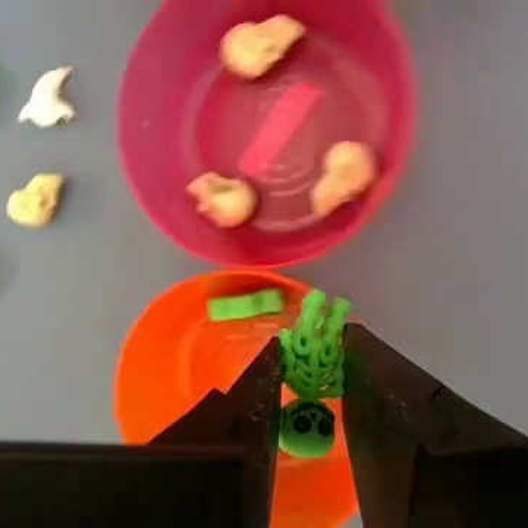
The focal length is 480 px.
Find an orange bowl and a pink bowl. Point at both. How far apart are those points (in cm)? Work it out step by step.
Orange bowl: at (191, 368), depth ≈ 23.7 cm
Pink bowl: at (266, 129), depth ≈ 22.2 cm
Difference in the image plane ≈ 12.1 cm
Depth difference = 23.7 - 22.2 = 1.5 cm
Total distance = sqrt(difference in the image plane^2 + depth difference^2) = sqrt(12.1^2 + 1.5^2) = 12.2 cm
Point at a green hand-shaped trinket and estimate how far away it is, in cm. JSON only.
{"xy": [313, 349], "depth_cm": 9.8}
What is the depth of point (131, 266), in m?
0.252
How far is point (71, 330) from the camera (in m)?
0.267
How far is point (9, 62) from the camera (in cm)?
26.1
